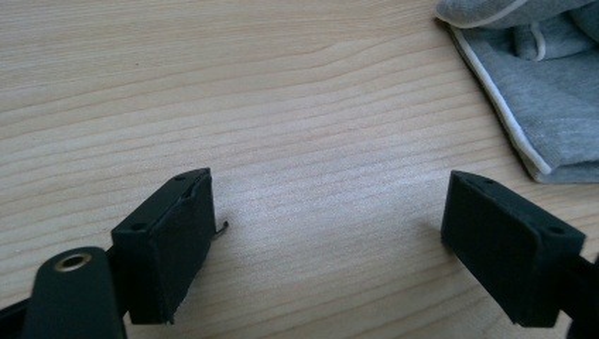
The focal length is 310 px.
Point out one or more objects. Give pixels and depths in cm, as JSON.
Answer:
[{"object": "grey garment", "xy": [536, 91], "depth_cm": 12.2}]

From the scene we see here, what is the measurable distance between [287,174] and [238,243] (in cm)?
3.0

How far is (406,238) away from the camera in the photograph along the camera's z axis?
0.10m

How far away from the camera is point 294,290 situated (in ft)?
0.31

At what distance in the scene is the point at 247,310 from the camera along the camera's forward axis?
91mm

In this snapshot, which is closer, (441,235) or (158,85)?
(441,235)

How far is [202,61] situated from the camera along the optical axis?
141 millimetres

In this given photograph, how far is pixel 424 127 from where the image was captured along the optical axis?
123 mm

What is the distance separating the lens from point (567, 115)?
11.2 cm

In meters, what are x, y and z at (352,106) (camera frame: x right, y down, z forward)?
(0.022, -0.026, 0.128)

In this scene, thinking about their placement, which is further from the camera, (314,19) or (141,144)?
(314,19)

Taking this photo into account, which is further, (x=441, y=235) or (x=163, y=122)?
(x=163, y=122)

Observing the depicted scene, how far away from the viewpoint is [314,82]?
135 millimetres

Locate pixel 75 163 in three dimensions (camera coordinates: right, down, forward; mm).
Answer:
(-84, -3, 115)

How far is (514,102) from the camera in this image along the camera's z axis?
12.0 centimetres

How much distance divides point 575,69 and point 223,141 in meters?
0.15

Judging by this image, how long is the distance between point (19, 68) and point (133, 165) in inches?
3.23

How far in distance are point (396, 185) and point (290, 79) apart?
0.07 m
